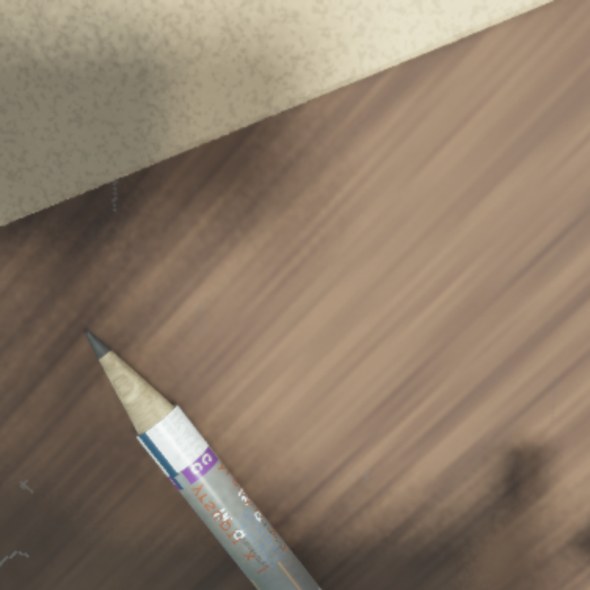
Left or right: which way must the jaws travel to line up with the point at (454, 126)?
Right

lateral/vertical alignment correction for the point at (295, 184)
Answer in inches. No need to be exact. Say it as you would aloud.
Right zero inches; up two inches

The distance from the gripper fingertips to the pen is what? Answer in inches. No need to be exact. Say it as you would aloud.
Two inches

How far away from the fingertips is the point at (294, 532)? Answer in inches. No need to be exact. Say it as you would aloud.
Three inches

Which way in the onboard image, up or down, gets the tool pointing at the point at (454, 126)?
Up

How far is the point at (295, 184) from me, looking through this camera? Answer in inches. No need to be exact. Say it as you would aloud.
Seven inches

